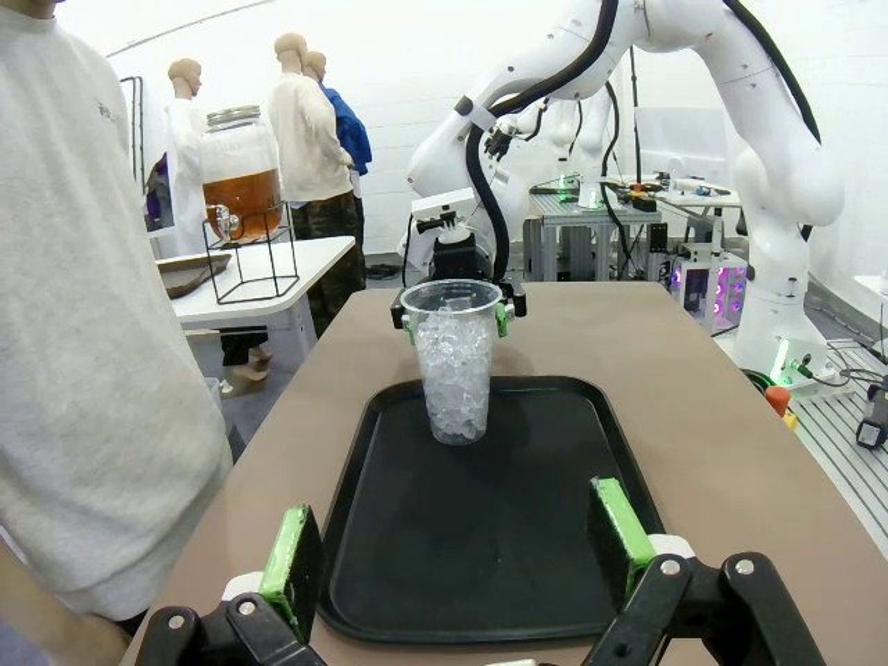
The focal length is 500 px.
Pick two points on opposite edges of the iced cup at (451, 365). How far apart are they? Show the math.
Actual size ≈ 16.3 cm
Edge pixels: (451, 280), (451, 444)
Apparent size = 444 − 280 = 164 px
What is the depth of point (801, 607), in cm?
27.2
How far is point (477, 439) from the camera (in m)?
0.499
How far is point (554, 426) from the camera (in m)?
0.511
